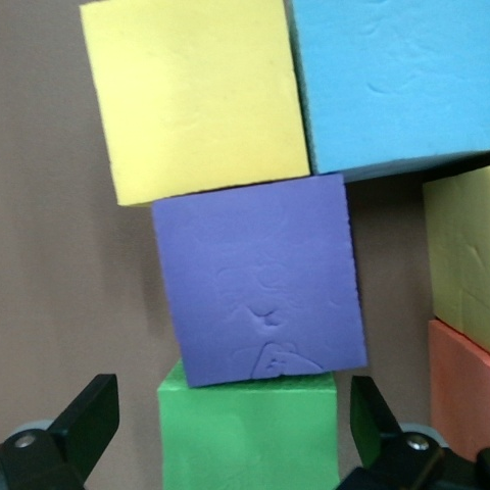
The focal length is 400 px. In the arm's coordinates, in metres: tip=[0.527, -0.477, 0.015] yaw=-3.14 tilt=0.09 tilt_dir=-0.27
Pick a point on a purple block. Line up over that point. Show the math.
Purple block: pixel (258, 281)
Going straight down, the gripper lands at: (234, 398)
Error right in the picture ≈ 0.015 m
Error up in the picture ≈ 0.054 m
Picture right, in the arm's axes = (cos(yaw), sin(yaw)) = (cos(-3.14), sin(-3.14)) = (-1.000, -0.002)
Picture up, in the arm's axes = (-sin(yaw), cos(yaw)) = (0.002, -1.000)
Move = error right × picture right + error up × picture up = 0.015 × (-1.000, -0.002) + 0.054 × (0.002, -1.000) = (-0.015, -0.054) m
Target = tip + move = (0.527, -0.477) + (-0.015, -0.054) = (0.512, -0.531) m
Distance to move = √((-0.015)² + (-0.054)²) = 0.056 m
Lined up before the move (within 0.02 m)? 0.056 ≥ 0.02, so no
